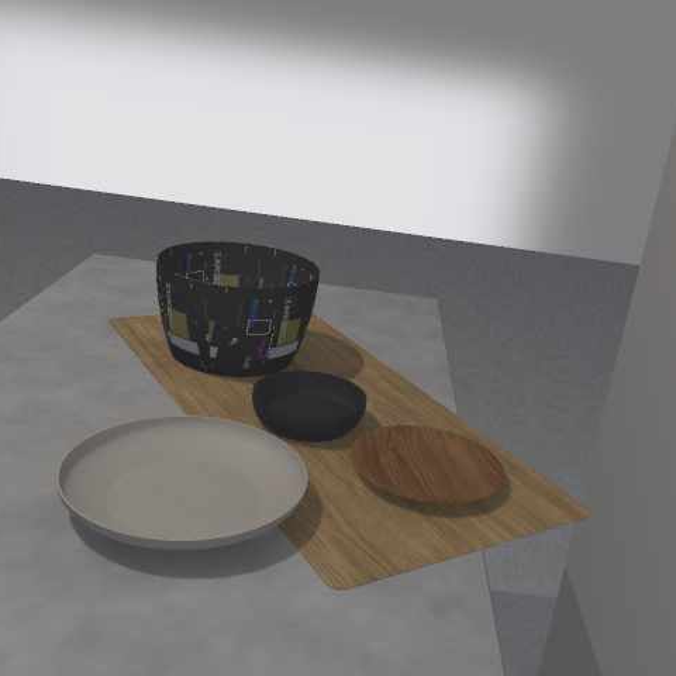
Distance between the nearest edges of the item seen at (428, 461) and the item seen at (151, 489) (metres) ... 0.06 m
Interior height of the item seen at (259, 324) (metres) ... 0.11 m
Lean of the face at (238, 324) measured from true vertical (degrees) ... 8 deg
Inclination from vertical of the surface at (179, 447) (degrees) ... 68 deg
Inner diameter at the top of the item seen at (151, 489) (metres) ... 0.21 m
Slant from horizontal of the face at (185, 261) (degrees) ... 86 deg
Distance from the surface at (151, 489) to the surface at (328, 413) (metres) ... 0.24 m
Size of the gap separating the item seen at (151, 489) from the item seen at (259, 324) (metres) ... 0.16 m
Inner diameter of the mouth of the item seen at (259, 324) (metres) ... 0.20 m
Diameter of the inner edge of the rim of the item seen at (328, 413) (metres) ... 0.12 m
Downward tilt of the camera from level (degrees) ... 20 deg
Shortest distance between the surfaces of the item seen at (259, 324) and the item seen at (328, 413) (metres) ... 0.05 m
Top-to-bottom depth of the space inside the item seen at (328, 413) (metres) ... 0.03 m
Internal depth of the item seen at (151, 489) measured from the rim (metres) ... 0.03 m
